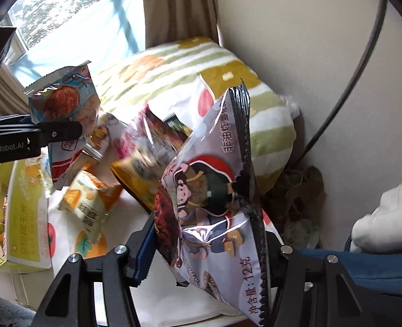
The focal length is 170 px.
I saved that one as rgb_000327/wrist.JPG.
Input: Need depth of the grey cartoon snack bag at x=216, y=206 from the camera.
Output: around 0.073 m
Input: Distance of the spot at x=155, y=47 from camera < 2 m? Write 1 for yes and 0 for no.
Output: 1
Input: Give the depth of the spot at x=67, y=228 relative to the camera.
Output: around 0.229 m
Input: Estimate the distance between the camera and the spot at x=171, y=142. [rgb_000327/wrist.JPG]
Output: around 0.203 m
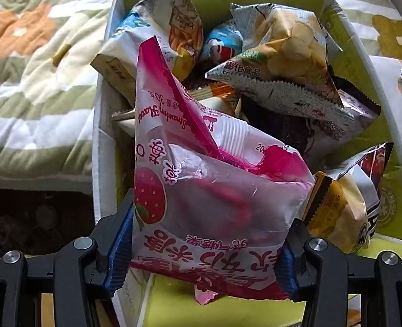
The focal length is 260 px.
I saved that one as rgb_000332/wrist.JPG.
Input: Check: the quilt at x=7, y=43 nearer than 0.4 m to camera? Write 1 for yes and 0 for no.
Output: 0
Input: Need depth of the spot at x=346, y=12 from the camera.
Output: around 0.652 m
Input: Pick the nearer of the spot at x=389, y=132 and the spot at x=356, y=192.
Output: the spot at x=356, y=192
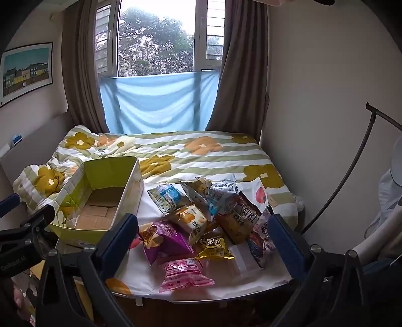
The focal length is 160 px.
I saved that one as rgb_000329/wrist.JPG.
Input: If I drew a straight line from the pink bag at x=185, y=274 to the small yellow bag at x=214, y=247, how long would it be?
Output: around 0.101 m
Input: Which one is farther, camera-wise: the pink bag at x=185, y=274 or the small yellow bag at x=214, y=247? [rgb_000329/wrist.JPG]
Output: the small yellow bag
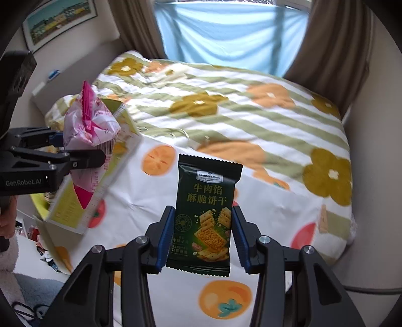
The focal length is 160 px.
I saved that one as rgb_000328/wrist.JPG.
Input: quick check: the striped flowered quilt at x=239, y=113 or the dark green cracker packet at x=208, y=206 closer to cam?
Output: the dark green cracker packet
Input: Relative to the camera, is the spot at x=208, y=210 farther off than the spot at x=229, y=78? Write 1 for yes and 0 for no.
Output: 0
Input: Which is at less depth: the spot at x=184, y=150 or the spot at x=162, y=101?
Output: the spot at x=184, y=150
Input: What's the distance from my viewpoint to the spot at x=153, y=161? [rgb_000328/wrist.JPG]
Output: around 0.347 m
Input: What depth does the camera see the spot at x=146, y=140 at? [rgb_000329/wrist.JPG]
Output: around 1.291 m
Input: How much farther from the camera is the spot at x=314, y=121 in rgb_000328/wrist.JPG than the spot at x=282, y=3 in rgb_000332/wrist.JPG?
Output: 0.376 m
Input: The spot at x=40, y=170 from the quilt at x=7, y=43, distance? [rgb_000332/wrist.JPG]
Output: around 0.393 m
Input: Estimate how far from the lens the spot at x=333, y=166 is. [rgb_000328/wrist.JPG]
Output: around 0.471 m
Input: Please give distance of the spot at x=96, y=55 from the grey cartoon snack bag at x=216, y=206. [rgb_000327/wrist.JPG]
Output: around 1.618 m
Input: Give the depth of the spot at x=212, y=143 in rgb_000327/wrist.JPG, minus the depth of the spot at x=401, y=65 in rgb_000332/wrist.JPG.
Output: -0.307 m
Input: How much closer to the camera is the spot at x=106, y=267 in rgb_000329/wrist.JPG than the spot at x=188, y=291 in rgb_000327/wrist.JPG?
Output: 0.104 m
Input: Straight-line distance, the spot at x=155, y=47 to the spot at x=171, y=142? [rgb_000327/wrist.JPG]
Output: around 1.132 m
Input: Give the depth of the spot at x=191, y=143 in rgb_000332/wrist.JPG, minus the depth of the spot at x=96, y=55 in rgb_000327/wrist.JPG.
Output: -0.934 m
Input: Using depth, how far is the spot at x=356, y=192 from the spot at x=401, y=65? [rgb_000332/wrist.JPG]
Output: around 0.439 m
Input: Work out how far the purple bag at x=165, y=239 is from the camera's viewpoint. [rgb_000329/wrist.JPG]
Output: around 0.332 m
